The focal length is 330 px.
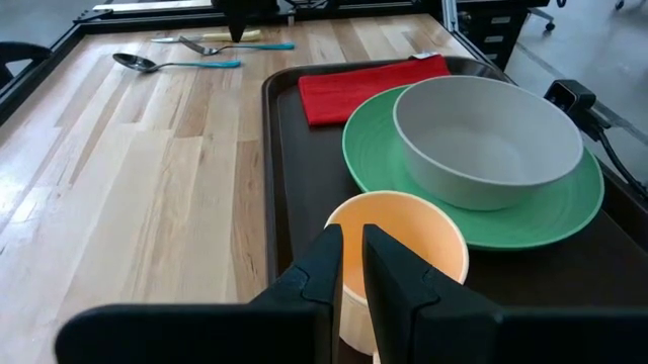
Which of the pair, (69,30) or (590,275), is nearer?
(590,275)

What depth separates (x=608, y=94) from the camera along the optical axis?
2061 millimetres

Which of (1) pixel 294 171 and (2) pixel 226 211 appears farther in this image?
(1) pixel 294 171

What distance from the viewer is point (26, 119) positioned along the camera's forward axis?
17.76 inches

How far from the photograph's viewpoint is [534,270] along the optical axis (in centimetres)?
28.5

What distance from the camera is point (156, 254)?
30.0 cm

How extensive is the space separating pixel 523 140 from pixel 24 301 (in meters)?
0.495

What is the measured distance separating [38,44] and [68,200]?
1.249 feet

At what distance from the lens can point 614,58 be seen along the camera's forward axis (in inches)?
94.72

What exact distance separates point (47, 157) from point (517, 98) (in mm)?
555

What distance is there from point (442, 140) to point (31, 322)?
1.396ft

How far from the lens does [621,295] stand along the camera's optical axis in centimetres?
26.8

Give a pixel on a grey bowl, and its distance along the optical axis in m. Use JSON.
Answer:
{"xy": [486, 142], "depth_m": 0.381}

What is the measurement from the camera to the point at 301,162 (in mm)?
384

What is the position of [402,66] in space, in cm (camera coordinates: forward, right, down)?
(51.7, 12.1, -18.8)

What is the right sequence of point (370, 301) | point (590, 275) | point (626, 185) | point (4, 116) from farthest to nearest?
point (4, 116) → point (626, 185) → point (590, 275) → point (370, 301)

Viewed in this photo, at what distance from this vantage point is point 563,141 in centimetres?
30.7

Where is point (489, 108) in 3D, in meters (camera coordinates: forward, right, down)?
(0.373, 0.187, -0.087)
